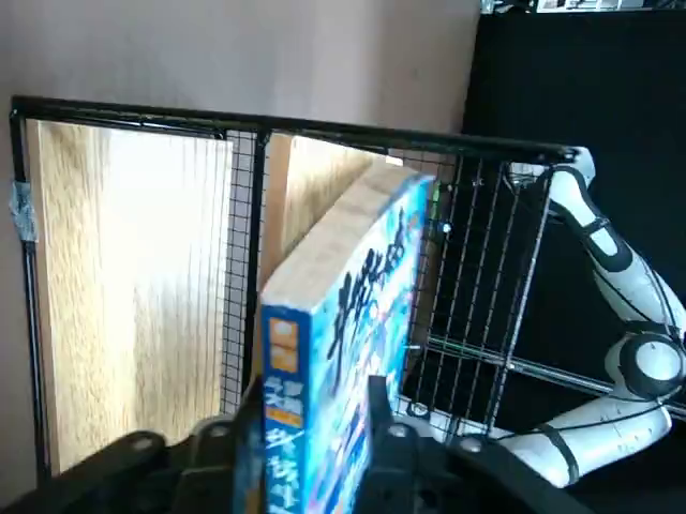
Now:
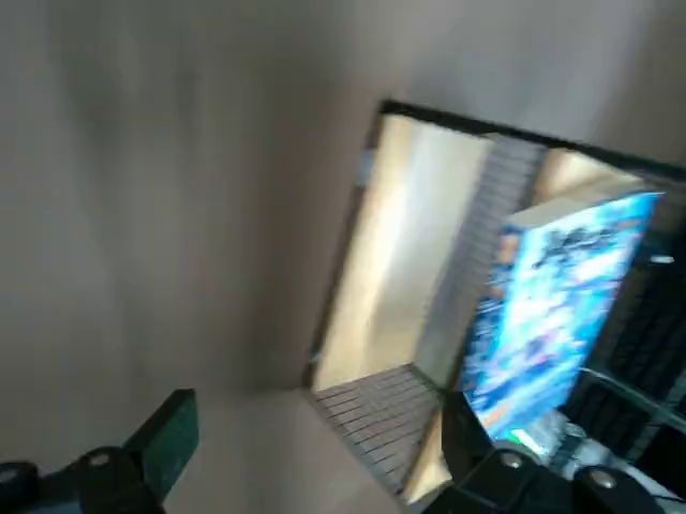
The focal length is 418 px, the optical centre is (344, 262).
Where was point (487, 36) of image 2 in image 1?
out of view
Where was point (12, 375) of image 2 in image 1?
out of view
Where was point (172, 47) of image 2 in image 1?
out of view
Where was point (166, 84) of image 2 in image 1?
out of view
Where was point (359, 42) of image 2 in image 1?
out of view
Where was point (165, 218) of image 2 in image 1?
out of view
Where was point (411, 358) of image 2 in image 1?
hidden
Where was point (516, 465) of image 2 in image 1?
on the gripper
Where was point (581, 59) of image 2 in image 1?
[373, 29]
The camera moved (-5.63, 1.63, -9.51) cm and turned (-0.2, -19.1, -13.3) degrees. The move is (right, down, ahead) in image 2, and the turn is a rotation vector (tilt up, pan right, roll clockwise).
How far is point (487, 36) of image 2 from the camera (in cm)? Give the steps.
Same point in image 1: out of view, so can't triangulate
Depth ≈ 43.0 cm
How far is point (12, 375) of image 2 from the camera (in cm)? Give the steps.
Same point in image 1: out of view, so can't triangulate
Depth ≈ 25.1 cm
